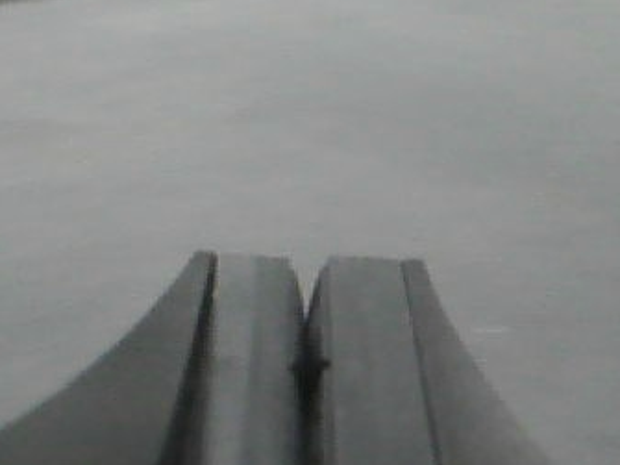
Relative to the camera, the grey desk at pixel (271,91) sits at a depth of 693 millimeters.
The camera sees the point at (250,99) at a depth of 678 millimeters.
Looking through the camera, the point at (4,26) is about 860 millimeters away.
Seen from the camera, of the point at (593,45) and the point at (258,308) the further one is the point at (593,45).
The point at (372,139) sits deeper in the scene than the point at (474,204), by 91 millimeters.
